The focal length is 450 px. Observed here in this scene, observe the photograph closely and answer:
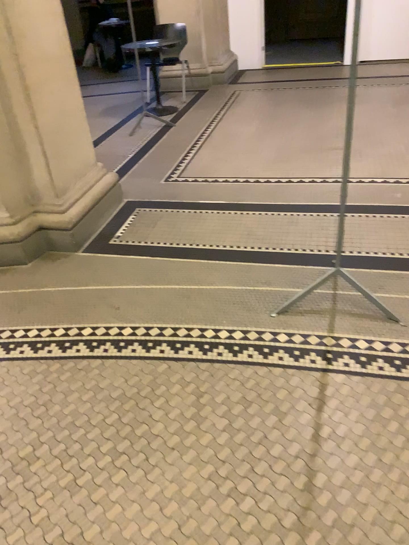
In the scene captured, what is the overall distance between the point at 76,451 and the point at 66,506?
189 millimetres

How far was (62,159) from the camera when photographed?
102 inches

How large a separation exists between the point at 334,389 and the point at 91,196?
6.29 ft

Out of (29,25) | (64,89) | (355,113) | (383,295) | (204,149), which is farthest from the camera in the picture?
(355,113)

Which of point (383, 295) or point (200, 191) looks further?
point (200, 191)

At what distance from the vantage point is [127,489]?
137 centimetres

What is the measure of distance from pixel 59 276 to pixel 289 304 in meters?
1.23

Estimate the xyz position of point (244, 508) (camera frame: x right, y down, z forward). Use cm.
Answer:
(12, 69, 129)

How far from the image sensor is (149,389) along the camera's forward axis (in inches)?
67.2

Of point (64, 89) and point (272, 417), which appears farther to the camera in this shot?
point (64, 89)

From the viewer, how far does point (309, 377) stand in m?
1.69

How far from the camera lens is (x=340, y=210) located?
2789 mm

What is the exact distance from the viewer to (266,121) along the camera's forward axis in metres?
4.58

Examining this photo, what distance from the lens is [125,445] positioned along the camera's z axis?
1507 mm

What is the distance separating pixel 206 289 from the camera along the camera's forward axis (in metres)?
2.21

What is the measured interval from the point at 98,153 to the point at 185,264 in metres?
2.13

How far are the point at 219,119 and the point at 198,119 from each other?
0.80 feet

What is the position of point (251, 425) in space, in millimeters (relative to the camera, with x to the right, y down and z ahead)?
(162, 539, 1530)

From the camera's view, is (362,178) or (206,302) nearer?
(206,302)

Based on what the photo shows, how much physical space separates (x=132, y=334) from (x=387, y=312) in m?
1.10

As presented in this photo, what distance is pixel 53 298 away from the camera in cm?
227

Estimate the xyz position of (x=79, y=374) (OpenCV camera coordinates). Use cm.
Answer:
(-50, 43, 181)

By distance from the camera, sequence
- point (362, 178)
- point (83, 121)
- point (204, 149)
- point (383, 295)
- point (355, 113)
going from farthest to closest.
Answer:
point (355, 113), point (204, 149), point (362, 178), point (83, 121), point (383, 295)
